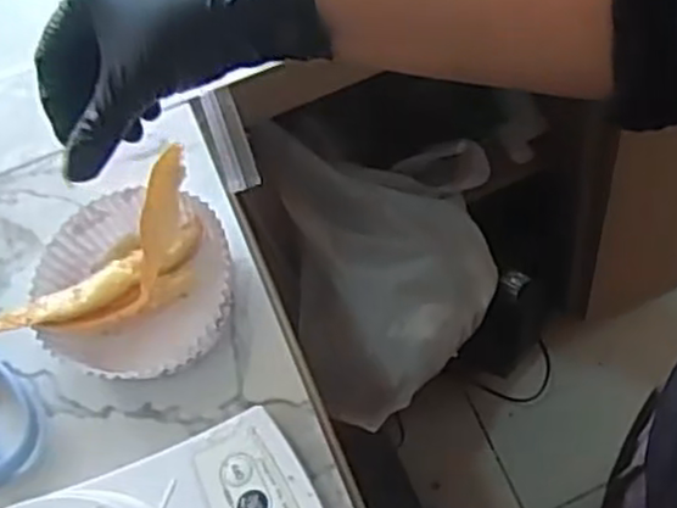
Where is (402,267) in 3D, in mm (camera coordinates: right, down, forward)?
(56, 12, 711)

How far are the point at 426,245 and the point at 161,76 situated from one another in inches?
14.96

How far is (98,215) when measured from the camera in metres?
0.487

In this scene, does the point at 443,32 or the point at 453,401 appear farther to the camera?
the point at 453,401

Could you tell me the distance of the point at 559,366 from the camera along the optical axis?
4.198ft

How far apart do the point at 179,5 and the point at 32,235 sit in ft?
0.639

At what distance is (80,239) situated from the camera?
48.5cm

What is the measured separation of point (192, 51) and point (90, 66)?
0.161ft

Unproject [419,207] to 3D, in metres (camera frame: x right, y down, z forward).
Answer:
(0.077, -0.042, 0.774)

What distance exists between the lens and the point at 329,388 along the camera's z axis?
2.388 ft

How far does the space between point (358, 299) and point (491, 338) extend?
52.9 cm

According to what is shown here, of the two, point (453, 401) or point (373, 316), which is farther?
point (453, 401)

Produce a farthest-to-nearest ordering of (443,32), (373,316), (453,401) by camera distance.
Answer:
(453,401) → (373,316) → (443,32)

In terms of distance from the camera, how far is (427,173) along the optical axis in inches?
33.85

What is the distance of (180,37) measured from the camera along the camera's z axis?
0.388m

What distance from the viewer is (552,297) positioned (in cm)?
114.0

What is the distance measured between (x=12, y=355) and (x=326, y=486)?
0.611 feet

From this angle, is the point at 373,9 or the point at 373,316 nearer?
the point at 373,9

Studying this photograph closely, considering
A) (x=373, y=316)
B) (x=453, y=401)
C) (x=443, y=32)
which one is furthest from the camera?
(x=453, y=401)

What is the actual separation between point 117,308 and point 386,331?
0.935ft

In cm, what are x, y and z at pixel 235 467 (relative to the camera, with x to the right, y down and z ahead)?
(-4.7, 10.1, 40.7)

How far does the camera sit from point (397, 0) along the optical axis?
37.0 cm

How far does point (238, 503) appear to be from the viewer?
399 mm
